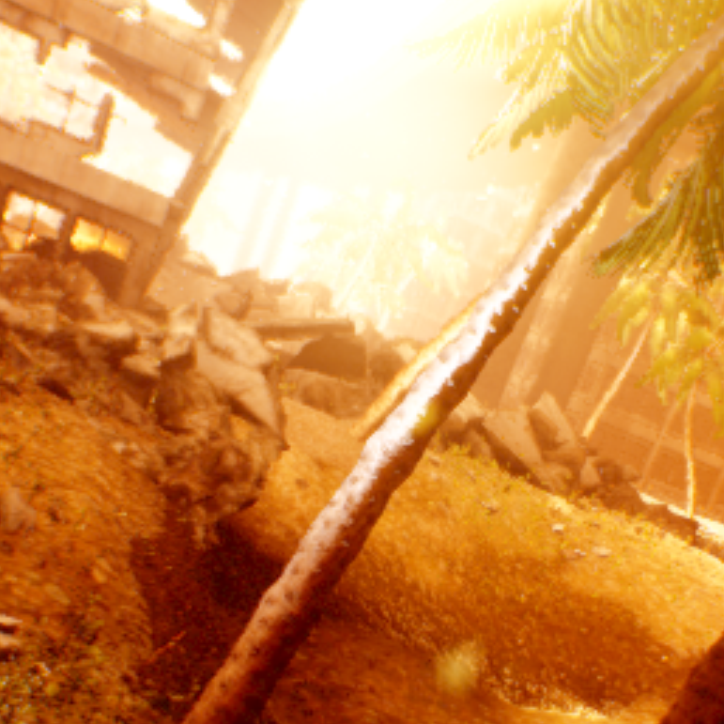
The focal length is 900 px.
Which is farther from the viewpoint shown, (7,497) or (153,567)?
(153,567)

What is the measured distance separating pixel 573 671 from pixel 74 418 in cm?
1054

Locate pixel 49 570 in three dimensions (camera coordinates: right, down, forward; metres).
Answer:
(-3.01, 2.08, 8.81)

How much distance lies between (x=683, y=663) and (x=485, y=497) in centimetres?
551

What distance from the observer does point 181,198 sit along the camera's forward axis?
24849 mm

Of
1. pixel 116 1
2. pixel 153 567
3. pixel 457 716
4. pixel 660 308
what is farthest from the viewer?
pixel 660 308

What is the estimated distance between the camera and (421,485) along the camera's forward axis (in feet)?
61.9

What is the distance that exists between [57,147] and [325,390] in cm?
753

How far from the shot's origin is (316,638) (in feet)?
44.4

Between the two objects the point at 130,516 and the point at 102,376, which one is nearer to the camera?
the point at 130,516

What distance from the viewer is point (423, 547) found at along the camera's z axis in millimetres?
17441

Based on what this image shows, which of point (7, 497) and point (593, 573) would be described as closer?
point (7, 497)

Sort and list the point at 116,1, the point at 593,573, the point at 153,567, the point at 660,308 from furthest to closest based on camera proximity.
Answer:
the point at 660,308
the point at 116,1
the point at 593,573
the point at 153,567

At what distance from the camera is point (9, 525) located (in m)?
8.99

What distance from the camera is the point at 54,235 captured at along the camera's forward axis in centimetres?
3363

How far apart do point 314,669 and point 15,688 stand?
6.93 meters

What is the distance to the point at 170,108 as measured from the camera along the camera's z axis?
26321 mm

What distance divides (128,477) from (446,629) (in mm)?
6844

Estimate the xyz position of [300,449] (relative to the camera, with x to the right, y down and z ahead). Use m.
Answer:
(-1.16, 1.82, 17.79)

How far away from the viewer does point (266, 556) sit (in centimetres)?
1464

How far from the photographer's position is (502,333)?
24.2 feet

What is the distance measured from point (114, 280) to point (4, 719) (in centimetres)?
1823

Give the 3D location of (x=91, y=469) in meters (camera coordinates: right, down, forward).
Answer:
(-3.39, 1.45, 11.68)
